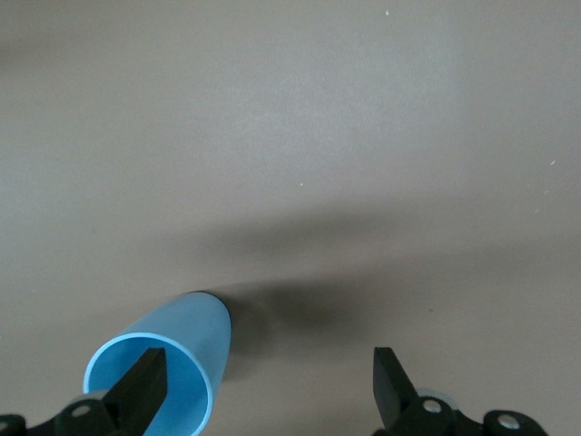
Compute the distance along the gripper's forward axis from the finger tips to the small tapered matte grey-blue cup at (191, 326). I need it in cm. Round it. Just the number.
6
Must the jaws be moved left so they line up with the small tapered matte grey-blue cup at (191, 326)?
Yep.
